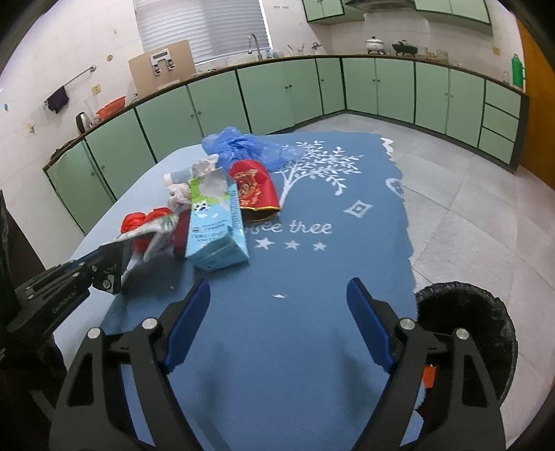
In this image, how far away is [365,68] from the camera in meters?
1.674

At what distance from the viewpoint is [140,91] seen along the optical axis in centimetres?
118.5

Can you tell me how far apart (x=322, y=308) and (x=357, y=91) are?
257.7 cm

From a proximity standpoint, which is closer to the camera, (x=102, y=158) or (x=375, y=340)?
(x=375, y=340)

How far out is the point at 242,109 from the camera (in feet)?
5.258

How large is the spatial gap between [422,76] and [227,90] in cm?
177.8

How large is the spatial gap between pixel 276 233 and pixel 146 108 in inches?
62.76

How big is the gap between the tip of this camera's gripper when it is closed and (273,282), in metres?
0.053

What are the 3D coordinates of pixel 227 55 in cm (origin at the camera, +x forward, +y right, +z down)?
(164.0, -53.3, -179.4)

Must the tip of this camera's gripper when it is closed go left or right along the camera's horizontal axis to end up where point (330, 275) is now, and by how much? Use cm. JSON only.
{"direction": "right", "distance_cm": 4.3}

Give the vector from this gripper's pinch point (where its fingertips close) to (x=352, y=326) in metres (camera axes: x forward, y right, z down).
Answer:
(0.008, 0.053, 0.036)

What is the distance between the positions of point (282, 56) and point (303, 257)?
105.77 inches

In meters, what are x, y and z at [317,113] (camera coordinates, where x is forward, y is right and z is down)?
(2.057, 0.418, -1.232)

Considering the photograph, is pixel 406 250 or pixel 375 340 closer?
pixel 375 340

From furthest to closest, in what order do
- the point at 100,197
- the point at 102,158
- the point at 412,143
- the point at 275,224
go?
the point at 412,143 → the point at 100,197 → the point at 102,158 → the point at 275,224

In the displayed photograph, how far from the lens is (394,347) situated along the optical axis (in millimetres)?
62

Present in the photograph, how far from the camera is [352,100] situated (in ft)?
6.883

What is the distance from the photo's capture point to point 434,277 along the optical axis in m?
0.621

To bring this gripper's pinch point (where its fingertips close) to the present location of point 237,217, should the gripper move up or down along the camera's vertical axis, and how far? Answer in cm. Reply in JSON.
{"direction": "up", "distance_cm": 4.7}

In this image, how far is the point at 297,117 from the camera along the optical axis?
1.941 m

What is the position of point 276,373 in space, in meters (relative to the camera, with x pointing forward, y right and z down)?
(0.122, -0.001, 0.101)

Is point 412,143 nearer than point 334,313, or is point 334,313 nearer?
point 334,313

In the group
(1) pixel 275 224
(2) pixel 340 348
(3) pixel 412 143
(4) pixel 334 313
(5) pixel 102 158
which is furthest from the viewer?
(3) pixel 412 143

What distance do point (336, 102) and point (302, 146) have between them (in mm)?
2267

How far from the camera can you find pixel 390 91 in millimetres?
1635

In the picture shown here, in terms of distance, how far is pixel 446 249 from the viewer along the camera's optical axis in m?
0.688

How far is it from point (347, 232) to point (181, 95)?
5.444 feet
